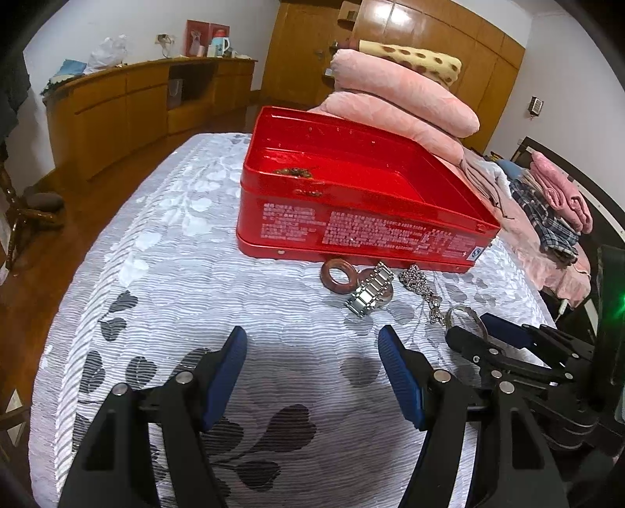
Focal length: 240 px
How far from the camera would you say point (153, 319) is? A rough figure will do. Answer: Depth: 12 cm.
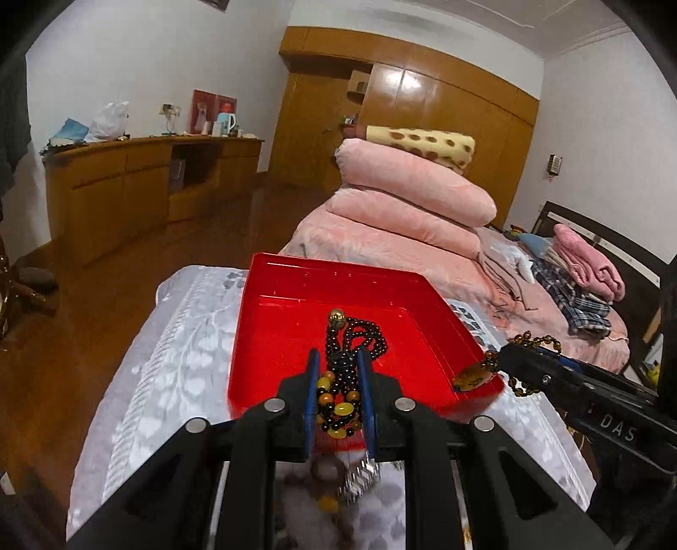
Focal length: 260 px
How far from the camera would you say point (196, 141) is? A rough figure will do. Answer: Depth: 140 cm.
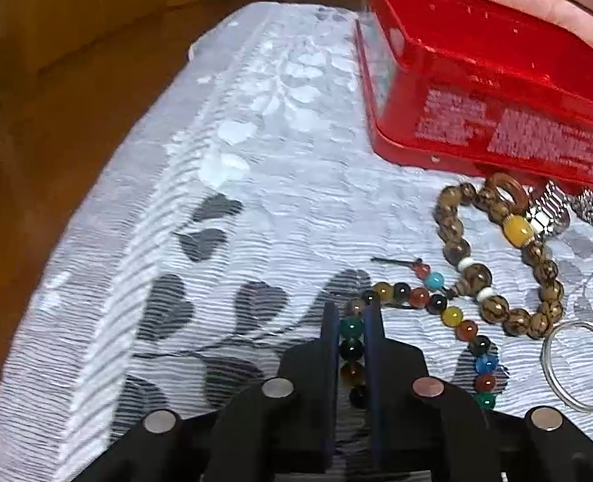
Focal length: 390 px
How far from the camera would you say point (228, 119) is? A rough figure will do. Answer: Depth: 21 cm.
